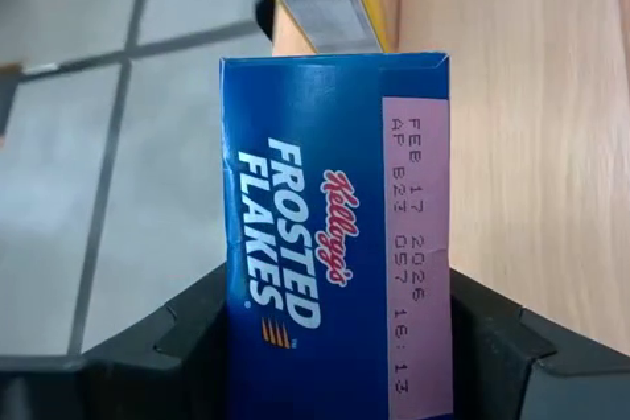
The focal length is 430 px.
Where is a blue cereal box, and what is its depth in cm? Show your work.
Position in the image: (336, 120)
Edge pixels: (227, 245), (446, 242)
Size in the image = sqrt((446 - 227)**2 + (245 - 242)**2) = 219 px
Real size ~ 3.8 cm
Distance = focal length * real size / size in the image = 430 * 3.8 / 219 = 7.5 cm
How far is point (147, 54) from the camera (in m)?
1.877
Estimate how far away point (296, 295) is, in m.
0.073
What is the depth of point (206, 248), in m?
1.494
